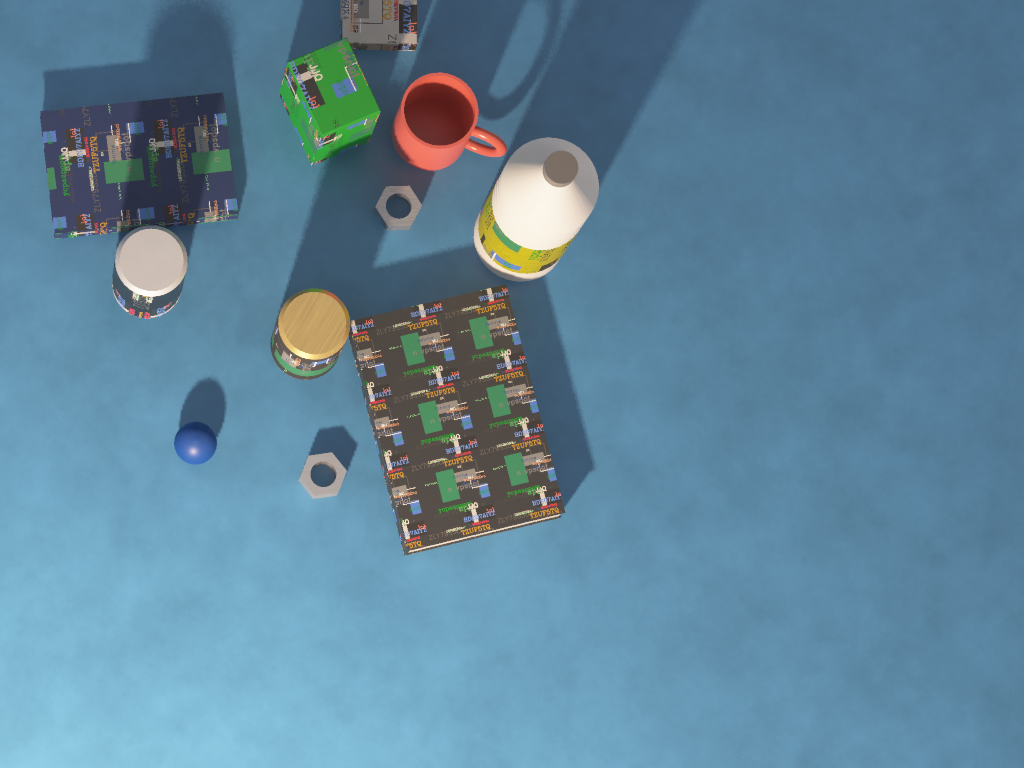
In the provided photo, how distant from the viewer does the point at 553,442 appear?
13.422 ft

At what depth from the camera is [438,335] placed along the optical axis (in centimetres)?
405.9

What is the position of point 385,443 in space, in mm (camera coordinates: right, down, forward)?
(-118, 55, 4037)

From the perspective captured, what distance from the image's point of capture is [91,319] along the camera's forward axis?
4059mm

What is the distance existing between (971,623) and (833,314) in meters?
0.322

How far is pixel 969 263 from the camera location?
4167 mm

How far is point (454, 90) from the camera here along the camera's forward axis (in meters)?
4.074

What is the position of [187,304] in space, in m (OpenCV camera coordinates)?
(-0.304, -0.075, 4.072)

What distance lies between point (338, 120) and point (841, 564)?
0.638m

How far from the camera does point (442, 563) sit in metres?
4.060

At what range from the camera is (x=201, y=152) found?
4.073 metres

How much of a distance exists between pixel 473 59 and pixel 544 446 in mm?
384

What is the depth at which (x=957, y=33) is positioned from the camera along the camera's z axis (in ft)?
13.788

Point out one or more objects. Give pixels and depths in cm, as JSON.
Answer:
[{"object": "mug", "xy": [440, 123], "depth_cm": 412.4}, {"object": "box", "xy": [329, 101], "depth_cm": 398.4}]

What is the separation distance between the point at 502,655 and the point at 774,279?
44.7cm
